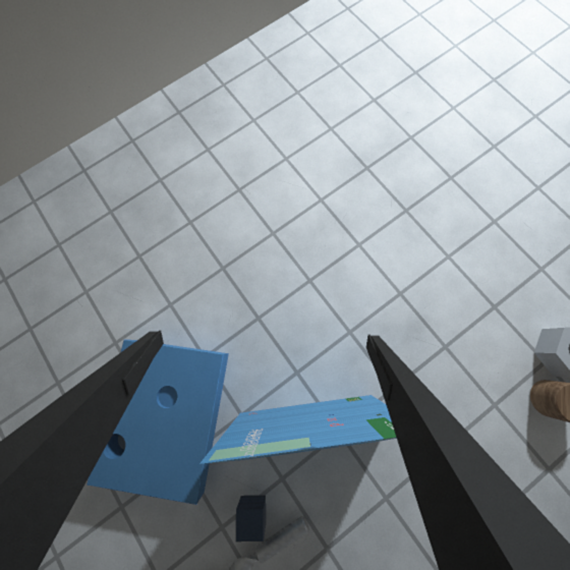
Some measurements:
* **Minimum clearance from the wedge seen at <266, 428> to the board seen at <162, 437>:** 0.7 in
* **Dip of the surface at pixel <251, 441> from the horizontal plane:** 90 degrees
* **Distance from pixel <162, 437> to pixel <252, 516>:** 3.4 in
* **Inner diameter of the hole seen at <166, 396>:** 0.7 in
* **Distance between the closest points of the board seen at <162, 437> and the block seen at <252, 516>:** 1.1 in
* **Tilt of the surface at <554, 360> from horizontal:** 89 degrees
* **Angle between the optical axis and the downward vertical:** 12 degrees
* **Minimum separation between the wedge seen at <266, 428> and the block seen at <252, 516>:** 1.0 in
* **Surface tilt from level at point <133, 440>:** 0 degrees
